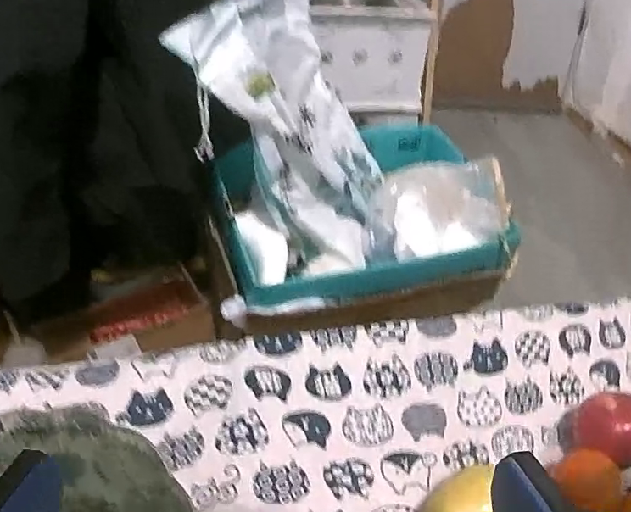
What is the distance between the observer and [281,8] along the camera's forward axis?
573 mm

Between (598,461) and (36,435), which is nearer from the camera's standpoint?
(598,461)

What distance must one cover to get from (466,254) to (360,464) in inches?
12.26

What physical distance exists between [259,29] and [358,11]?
0.668 ft

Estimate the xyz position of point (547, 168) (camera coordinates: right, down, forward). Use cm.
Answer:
(72.8, -28.4, 150.6)

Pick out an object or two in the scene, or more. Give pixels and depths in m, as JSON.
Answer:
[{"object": "teal crate", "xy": [362, 232], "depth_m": 0.633}]

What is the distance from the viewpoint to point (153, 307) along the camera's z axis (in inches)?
31.67

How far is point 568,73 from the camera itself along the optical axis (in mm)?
1749

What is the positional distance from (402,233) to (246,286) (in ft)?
0.646

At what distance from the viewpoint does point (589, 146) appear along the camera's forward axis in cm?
166.1

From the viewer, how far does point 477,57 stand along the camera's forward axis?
165.3cm

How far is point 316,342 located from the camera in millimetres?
443

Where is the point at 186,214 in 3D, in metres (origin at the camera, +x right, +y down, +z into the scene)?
(-0.168, -0.056, 0.666)

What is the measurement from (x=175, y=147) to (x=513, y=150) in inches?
50.09

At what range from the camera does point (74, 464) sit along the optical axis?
35.7cm

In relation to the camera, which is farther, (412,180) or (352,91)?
(352,91)

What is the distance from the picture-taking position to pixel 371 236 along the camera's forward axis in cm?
63.0

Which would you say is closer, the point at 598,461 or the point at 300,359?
the point at 598,461
